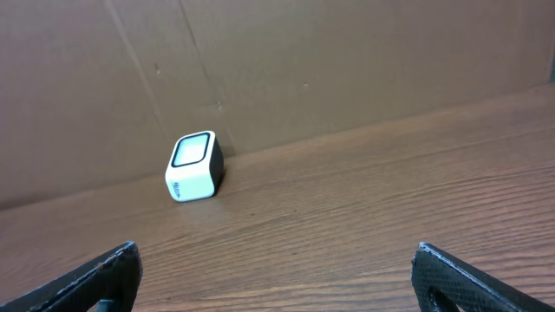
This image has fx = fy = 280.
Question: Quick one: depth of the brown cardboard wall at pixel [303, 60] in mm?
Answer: 568

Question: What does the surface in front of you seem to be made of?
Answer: It seems to be wood, or something with a wood-grain finish.

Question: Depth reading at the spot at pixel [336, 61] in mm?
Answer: 565

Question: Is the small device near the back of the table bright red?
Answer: No, it's white with dark parts.

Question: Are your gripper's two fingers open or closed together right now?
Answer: The two fingers are open, with a wide gap between them.

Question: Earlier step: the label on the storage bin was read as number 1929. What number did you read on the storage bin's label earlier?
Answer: It was 1929.

